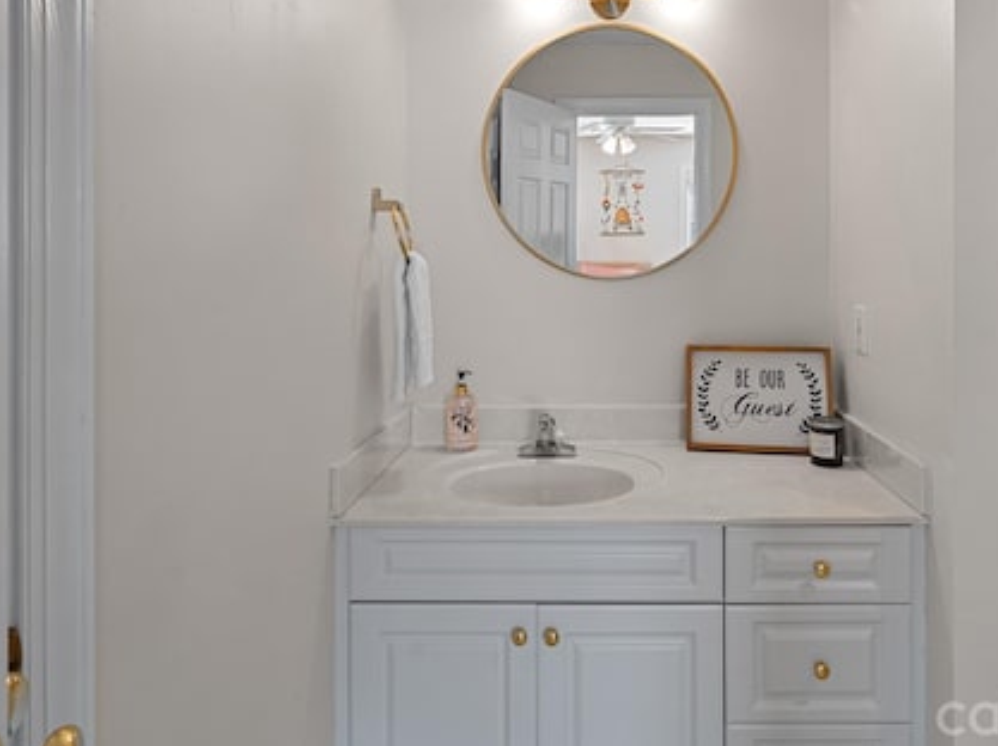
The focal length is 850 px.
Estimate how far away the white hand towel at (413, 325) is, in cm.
193.1
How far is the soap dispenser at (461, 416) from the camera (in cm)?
214.5
